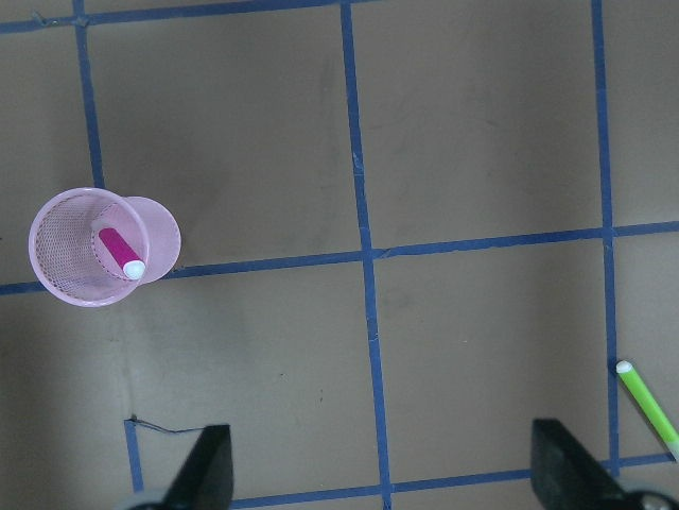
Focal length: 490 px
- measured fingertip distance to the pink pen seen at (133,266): 26.1 centimeters
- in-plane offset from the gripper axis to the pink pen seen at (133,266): left by 16.4 centimeters / up by 2.7 centimeters
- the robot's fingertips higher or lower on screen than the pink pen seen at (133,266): lower
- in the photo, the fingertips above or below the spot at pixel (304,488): above
